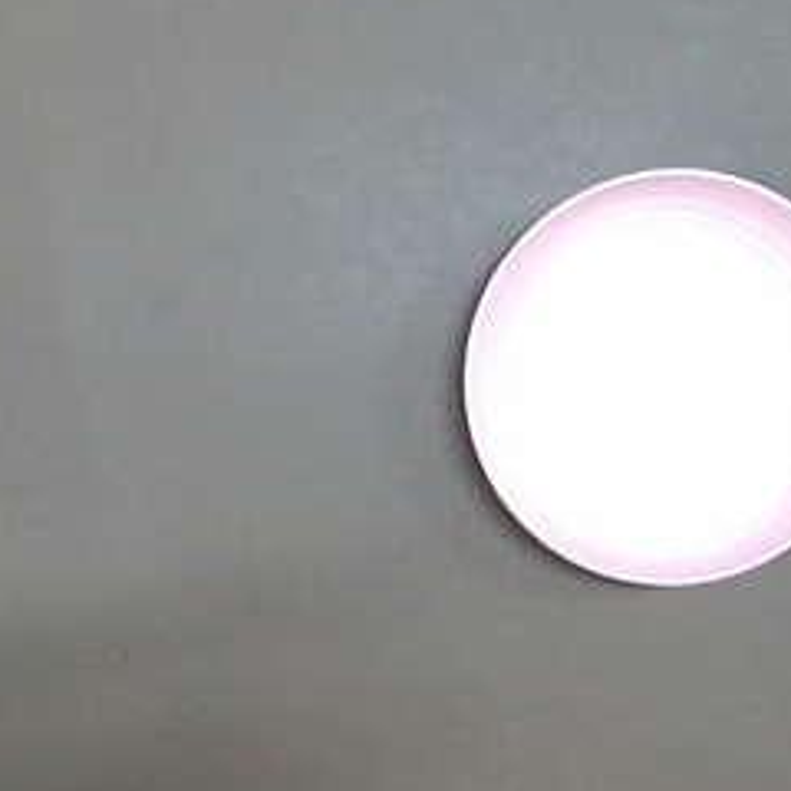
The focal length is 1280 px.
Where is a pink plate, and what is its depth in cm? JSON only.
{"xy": [673, 380], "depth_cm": 61.4}
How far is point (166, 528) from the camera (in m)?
0.638
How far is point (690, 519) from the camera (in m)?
0.617
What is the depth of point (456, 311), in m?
0.623
